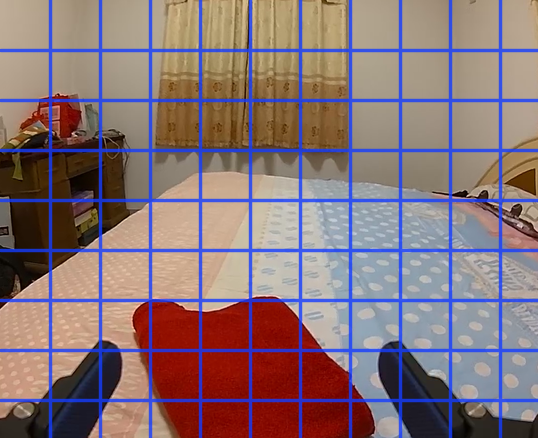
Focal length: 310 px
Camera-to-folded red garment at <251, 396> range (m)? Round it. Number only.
0.2

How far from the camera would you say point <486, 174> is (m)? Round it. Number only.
1.7

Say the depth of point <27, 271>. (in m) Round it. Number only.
1.4

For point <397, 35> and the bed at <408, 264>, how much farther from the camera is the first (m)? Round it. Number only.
1.3

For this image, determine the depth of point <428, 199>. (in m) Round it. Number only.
1.4

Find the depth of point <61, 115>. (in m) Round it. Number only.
1.8

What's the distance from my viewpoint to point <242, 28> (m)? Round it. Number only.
2.0

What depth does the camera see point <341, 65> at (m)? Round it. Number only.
2.1

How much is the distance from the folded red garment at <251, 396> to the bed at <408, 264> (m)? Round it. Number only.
0.5

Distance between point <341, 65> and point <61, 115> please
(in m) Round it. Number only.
2.1

